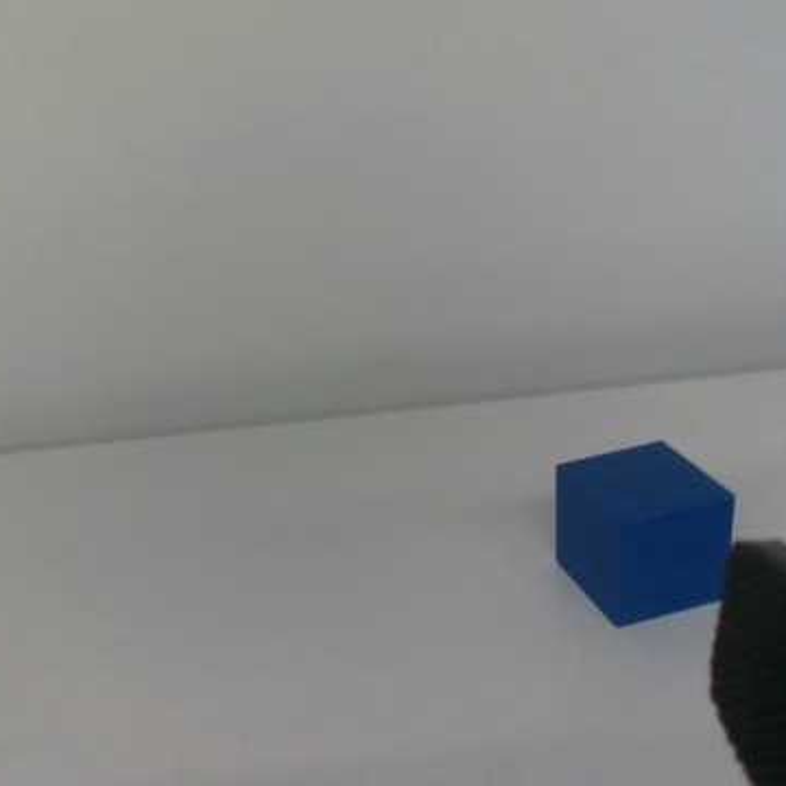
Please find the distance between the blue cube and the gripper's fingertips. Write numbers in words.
Thirty centimetres
